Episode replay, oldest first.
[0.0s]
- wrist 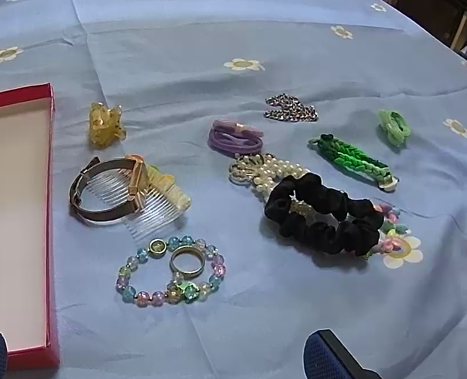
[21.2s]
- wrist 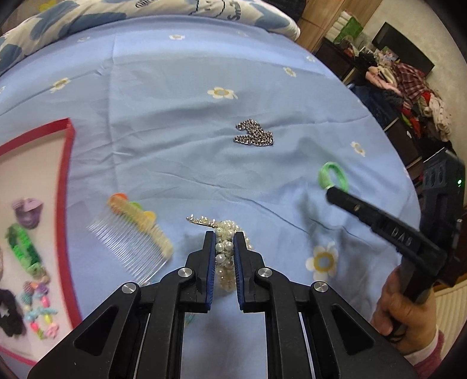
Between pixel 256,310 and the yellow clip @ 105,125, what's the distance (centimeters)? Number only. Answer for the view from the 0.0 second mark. 20
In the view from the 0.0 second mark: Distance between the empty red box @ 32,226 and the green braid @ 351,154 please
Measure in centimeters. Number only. 29
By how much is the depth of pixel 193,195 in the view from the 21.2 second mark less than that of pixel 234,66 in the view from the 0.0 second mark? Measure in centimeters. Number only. 26
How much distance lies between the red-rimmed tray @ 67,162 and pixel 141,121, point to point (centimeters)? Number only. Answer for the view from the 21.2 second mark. 11
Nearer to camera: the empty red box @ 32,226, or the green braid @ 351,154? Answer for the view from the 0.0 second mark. empty red box
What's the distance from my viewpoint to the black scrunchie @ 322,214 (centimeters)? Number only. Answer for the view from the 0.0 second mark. 27
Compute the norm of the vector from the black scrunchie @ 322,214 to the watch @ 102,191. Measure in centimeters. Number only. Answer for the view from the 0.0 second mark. 17
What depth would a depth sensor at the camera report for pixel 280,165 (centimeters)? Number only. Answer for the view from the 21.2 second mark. 25
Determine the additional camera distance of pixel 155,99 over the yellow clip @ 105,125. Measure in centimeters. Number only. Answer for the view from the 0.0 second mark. 6
